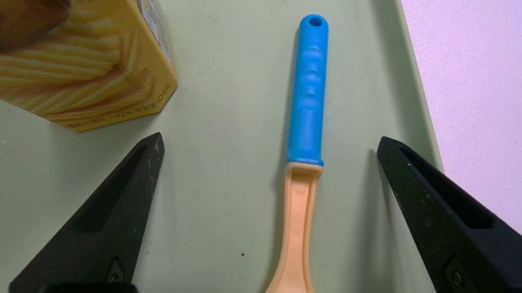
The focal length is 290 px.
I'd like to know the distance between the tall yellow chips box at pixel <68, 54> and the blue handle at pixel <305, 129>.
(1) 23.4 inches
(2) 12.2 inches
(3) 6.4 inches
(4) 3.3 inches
4
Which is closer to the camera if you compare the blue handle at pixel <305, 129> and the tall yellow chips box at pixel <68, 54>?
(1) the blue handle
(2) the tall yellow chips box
2
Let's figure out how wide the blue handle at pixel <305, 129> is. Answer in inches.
0.5 inches
